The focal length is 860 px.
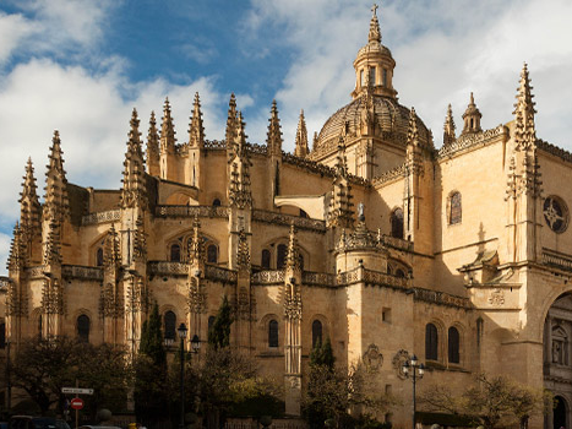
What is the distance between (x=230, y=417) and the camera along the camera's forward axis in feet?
123

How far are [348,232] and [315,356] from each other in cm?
893

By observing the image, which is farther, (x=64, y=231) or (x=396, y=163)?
(x=396, y=163)

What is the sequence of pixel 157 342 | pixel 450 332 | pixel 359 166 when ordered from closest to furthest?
pixel 157 342 < pixel 450 332 < pixel 359 166

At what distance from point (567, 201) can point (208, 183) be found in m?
21.3

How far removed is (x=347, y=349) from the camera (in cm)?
4027

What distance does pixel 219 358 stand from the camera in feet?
118

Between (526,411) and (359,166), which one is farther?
(359,166)

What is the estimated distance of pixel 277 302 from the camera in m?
41.0

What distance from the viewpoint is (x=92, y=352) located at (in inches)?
1434

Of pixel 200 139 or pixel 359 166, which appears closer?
pixel 200 139

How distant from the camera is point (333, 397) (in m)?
37.1

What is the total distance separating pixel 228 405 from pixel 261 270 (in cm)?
888

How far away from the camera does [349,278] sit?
41.0m

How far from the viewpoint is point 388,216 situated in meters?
54.6

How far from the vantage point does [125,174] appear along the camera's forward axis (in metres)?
43.7

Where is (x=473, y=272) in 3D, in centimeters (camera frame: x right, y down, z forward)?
(1018, 317, 4640)

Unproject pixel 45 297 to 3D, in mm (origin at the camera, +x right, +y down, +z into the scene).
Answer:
(-10739, 3708, 39513)

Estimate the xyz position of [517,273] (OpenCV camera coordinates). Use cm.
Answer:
(1230, 316, 4522)

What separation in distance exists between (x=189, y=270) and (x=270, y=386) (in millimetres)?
6652

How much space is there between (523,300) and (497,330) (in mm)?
2083

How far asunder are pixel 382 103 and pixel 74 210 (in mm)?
27929

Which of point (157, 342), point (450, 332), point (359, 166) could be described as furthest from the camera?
point (359, 166)
